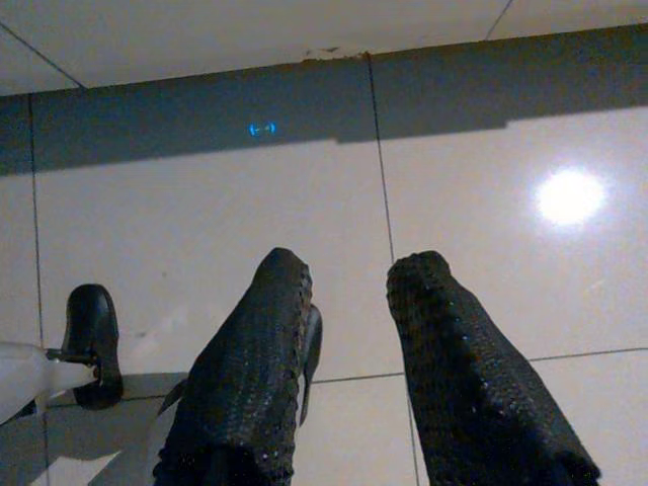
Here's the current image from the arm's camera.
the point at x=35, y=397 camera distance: 46.9 cm
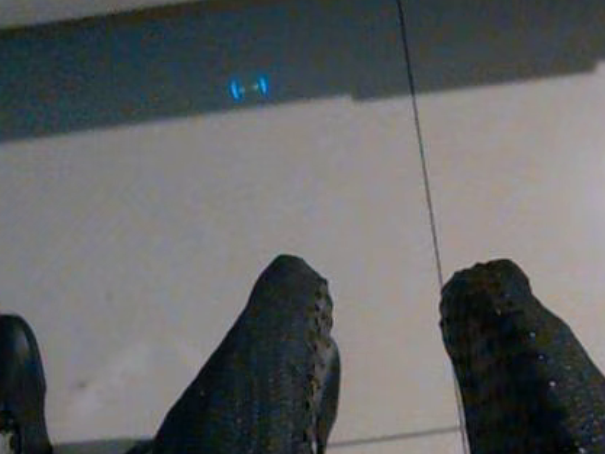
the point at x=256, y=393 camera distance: 6.6 cm
